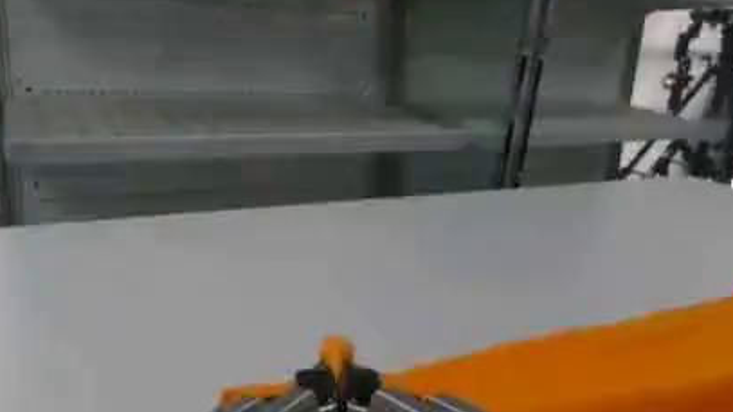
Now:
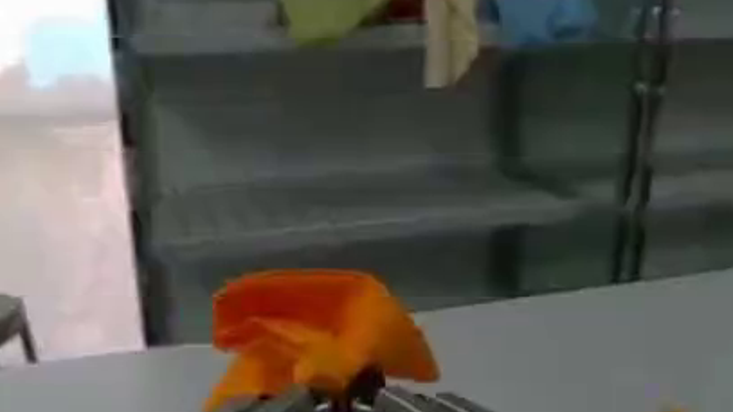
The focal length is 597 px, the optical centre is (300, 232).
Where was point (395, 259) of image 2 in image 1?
[274, 188]
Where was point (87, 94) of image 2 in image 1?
out of view
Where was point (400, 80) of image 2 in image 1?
out of view
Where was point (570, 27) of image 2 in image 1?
out of view
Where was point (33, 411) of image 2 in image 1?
out of view
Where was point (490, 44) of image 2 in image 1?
out of view
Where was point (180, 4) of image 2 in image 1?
out of view
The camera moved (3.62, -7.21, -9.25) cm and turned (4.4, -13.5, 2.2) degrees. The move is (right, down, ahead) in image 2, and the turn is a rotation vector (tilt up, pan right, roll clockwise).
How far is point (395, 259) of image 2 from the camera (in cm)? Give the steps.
In image 1: (274, 188)
Lens distortion: small
With the camera's turn undone = (274, 188) rotated by (-4.4, 13.5, -2.2) degrees = (415, 232)
Parallax in y = 232 - 259 = -27 px
Pixels from centre = 232 - 232 = 0 px
Depth = (focal length × move down - pixels from centre × move ahead) / parallax = (597 × (-7.21) - 0 × (-9.25)) / (-27) = (-4304.37 - 0) / (-27) = -4304.37 / (-27) = 159.4 cm
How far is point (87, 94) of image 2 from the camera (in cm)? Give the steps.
In image 1: out of view, so can't triangulate
Depth by eye ≈ 148.9 cm
